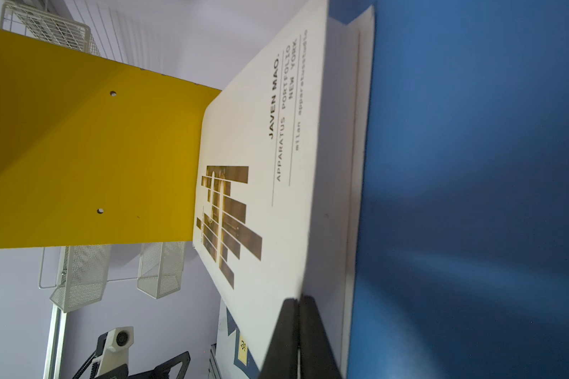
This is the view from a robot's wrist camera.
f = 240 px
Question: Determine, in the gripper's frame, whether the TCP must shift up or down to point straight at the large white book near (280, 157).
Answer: It's up in the gripper's frame.

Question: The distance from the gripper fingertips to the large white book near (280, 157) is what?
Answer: Estimated at 6.2 centimetres.

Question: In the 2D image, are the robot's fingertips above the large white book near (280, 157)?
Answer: No.

